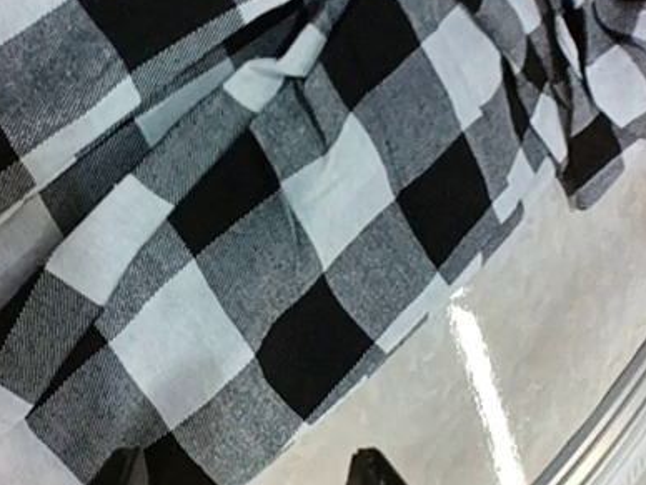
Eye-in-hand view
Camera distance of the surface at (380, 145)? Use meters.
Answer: Approximately 0.198 meters.
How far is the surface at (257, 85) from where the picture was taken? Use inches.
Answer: Approximately 7.0 inches.
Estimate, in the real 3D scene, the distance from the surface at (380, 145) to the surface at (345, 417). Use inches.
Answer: Approximately 4.7 inches.
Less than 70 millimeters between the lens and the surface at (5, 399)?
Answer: No.
